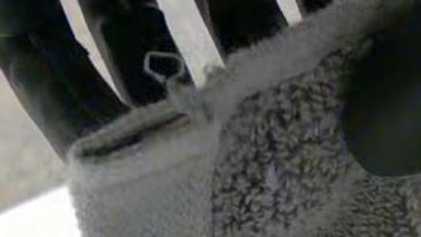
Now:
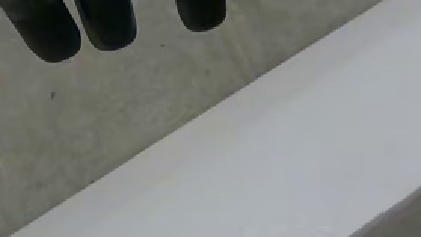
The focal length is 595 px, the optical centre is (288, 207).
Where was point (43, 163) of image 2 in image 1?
[28, 152]
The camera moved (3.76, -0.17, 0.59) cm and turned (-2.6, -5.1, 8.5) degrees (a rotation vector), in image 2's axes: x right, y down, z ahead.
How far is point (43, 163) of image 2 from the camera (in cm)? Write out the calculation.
Same point in image 1: (28, 152)
Lens distortion: small
Without the rotation = (28, 152) rotated by (2.6, 5.1, -8.5) degrees = (81, 161)
Shift in x = 81 - 43 = 38 px
Pixels from centre = 81 - 288 = -207 px
Depth = (focal length · move right - pixels from centre · move ahead) / shift = (595 · 3.76 - (-207) · 0.59) / 38 = (2237.2 - (-122.13)) / 38 = 2359.33 / 38 = 62.1 cm
